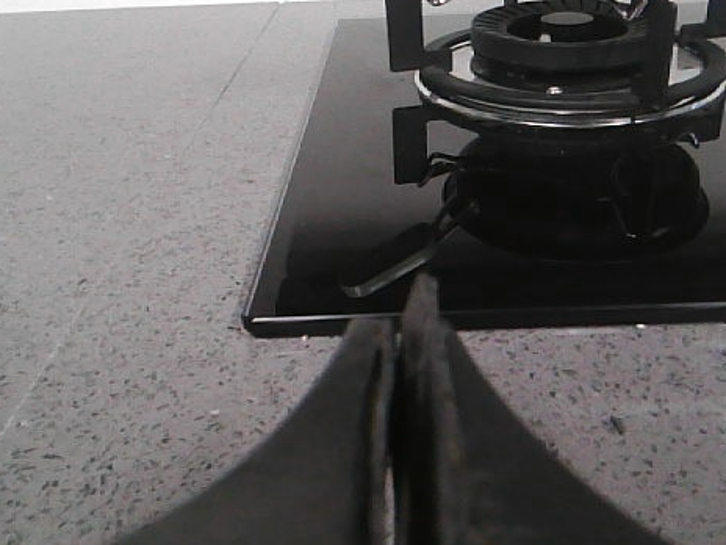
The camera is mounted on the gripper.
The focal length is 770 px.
Need depth of the surface at <465, 169> from the camera. Approximately 34.0 centimeters.
Is the surface at <230, 440> set back farther from the camera than the surface at <254, 498>? Yes or no? Yes.
How far is the surface at <254, 498> away from the surface at <479, 71>? Approximately 38.0 centimeters.
How far from the surface at <593, 506> is the surface at <230, 440>? Approximately 15.5 centimeters.
Which is farther from the spot the photo was taken from, the surface at <479, 71> or the surface at <416, 406>? The surface at <479, 71>.
Measure how far the surface at <416, 406> and the surface at <7, 495> are from each other. Approximately 14.5 centimeters.
Depth reading at the surface at <7, 495>? Approximately 20.4 centimeters.
Give me the range from the camera to the surface at <593, 506>. Approximately 7.1 centimeters.
